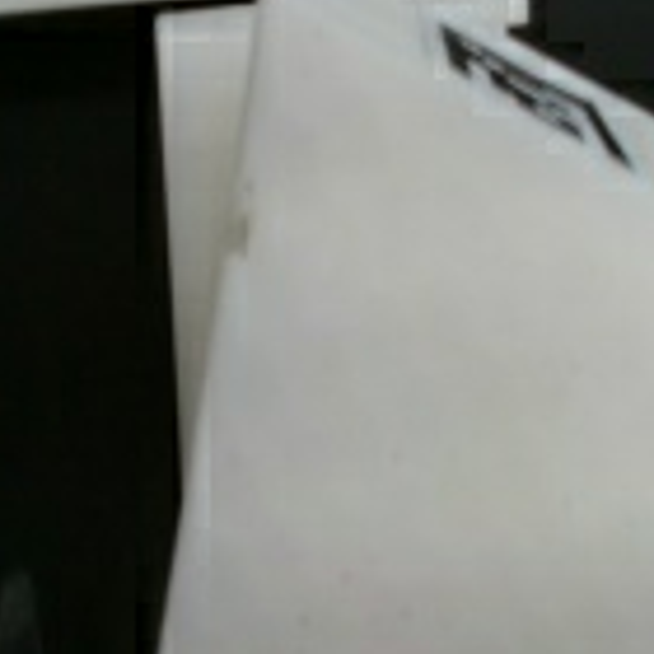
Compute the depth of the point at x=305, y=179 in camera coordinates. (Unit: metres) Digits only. 0.07
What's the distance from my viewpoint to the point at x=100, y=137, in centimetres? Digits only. 25
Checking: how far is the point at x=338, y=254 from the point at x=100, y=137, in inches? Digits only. 8
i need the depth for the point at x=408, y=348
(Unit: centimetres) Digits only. 7
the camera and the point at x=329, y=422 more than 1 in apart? yes
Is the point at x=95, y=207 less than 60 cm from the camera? yes
